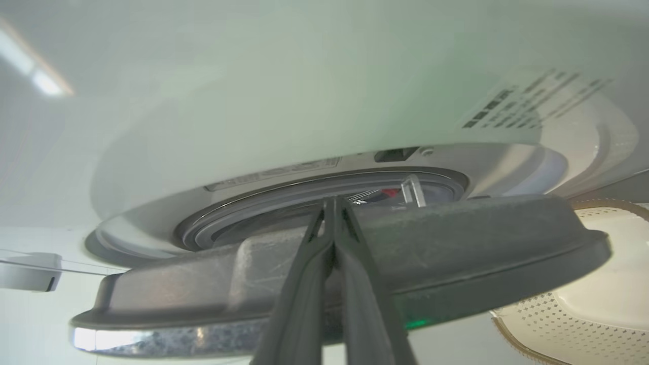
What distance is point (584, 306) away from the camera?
1.269 feet

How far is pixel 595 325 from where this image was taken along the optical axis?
371mm

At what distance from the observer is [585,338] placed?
0.376m

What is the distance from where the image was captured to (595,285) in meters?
0.372

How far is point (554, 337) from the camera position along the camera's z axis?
399 millimetres
